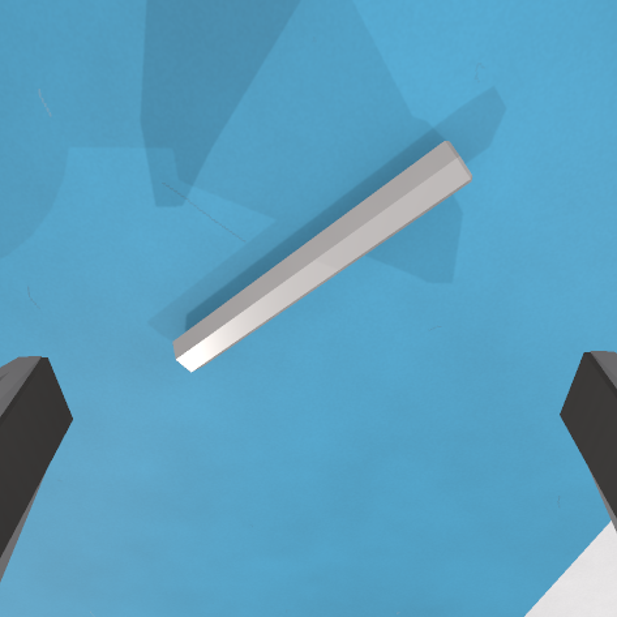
Prompt: Would the hand remain short of the driver bit following a 0.7 centimeters forward move along its axis?
Response: Yes

Prompt: Is the spot at pixel 234,227 inside 2 centimeters of the manipulator's finger tips?
Response: No

Prompt: Say whether the arm needs to shift left or right to align with the spot at pixel 257,361.
Response: Left, as far as I can tell.

Prompt: How far away along the pointing direction is the spot at pixel 257,361 from the gripper fingertips? Give it in cm. Round it.
Response: 3 centimeters.

Prompt: Is the spot at pixel 288,536 positioned less than 12 centimeters from the arm's fingertips?
Response: Yes

